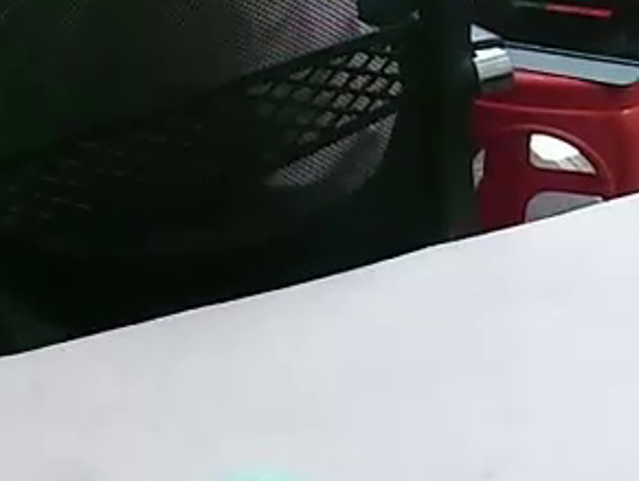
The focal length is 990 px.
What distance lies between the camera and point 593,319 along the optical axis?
0.404 metres

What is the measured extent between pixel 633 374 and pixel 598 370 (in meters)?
0.012

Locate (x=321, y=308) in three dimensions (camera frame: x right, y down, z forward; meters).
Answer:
(0.001, 0.030, 0.439)

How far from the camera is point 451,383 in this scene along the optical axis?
38.8 centimetres

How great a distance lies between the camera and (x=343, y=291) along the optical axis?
44.6cm

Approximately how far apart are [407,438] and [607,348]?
0.275 ft

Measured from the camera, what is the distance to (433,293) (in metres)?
0.434

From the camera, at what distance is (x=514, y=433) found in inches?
14.28

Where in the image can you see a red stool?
(569, 97)

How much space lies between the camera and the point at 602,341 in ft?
1.292

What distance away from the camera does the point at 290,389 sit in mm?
400

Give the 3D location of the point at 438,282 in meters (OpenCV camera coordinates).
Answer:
(0.051, 0.018, 0.439)

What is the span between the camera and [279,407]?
0.394 m
